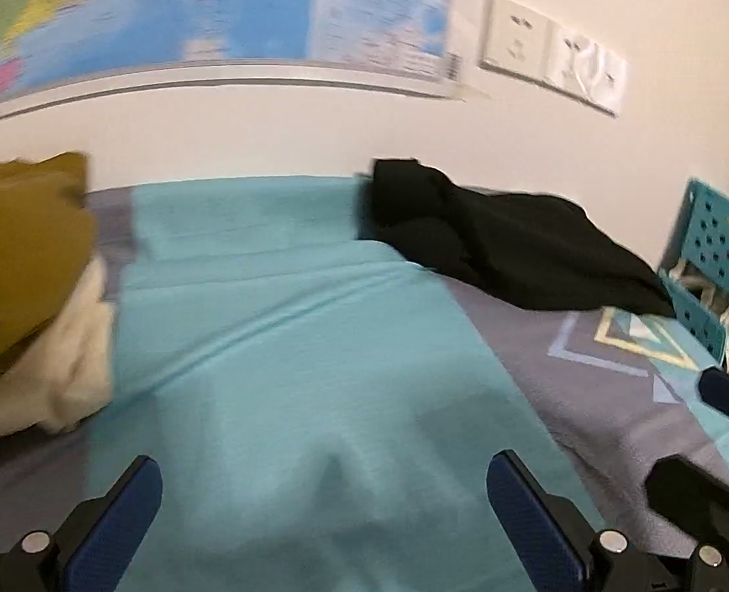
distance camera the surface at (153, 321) Roughly 9.1 inches.
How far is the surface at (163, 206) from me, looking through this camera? Roughly 12.6 inches.
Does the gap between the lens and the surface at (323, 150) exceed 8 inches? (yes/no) Yes.
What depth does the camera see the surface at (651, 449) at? Roughly 8.0 inches.
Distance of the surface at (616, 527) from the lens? Roughly 6.2 inches.
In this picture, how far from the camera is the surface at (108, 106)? Roughly 10.5 inches.
